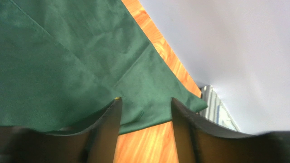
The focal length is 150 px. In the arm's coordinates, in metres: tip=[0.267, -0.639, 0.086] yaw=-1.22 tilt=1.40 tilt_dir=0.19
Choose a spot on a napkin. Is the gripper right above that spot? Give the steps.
Napkin: pixel (67, 51)
Spot straight below the gripper: (111, 113)
Gap right in the image ≈ -0.070 m
Gap up in the image ≈ 0.059 m
Image right, in the arm's axes = (cos(yaw), sin(yaw)) = (cos(-1.22), sin(-1.22)) = (0.344, -0.939)
Image up, in the arm's axes = (-sin(yaw), cos(yaw)) = (0.939, 0.344)
Move = gap right × image right + gap up × image up = -0.070 × (0.344, -0.939) + 0.059 × (0.939, 0.344) = (0.031, 0.086) m
Goal = tip + move = (0.267, -0.639) + (0.031, 0.086) = (0.298, -0.553) m
Distance to move = √(0.031² + 0.086²) = 0.091 m
Lined up (within 0.02 m)? 0.091 ≥ 0.02, so no
